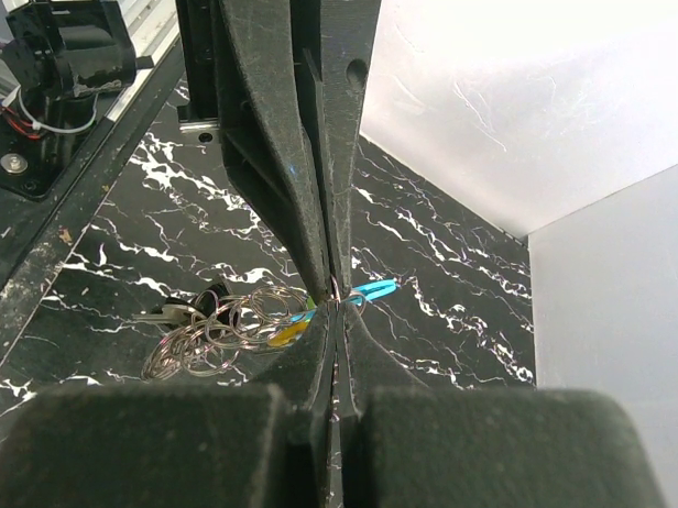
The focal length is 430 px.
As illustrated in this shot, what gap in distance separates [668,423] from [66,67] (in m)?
0.78

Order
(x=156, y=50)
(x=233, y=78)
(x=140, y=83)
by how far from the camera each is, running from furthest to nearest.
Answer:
(x=156, y=50) → (x=140, y=83) → (x=233, y=78)

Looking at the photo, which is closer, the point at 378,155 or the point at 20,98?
the point at 20,98

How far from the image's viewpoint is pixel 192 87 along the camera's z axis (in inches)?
6.80

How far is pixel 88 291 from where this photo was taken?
398 mm

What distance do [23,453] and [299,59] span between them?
0.14m

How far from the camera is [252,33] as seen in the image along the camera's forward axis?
0.13 meters

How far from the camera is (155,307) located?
42.6 centimetres

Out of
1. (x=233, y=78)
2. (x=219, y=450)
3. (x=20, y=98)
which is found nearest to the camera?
(x=219, y=450)

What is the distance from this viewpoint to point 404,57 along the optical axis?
0.64m

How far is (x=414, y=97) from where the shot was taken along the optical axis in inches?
27.18

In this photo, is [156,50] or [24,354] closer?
[24,354]

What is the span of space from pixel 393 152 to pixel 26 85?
20.55 inches

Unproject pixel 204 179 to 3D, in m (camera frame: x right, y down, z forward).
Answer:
(-0.160, -0.088, 0.513)

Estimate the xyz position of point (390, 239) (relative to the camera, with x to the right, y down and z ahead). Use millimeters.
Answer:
(78, -23, 655)

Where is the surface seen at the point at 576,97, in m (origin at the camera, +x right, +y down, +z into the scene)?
(0.355, -0.235, 0.638)

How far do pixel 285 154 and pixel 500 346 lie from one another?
66.0cm

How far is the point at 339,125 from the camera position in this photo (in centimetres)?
14.7

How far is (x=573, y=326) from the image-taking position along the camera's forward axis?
0.73 meters

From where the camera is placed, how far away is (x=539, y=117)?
2.220 ft

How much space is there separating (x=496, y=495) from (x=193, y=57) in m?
0.17

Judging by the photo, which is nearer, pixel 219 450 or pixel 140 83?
pixel 219 450

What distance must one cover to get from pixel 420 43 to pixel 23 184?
0.52 m
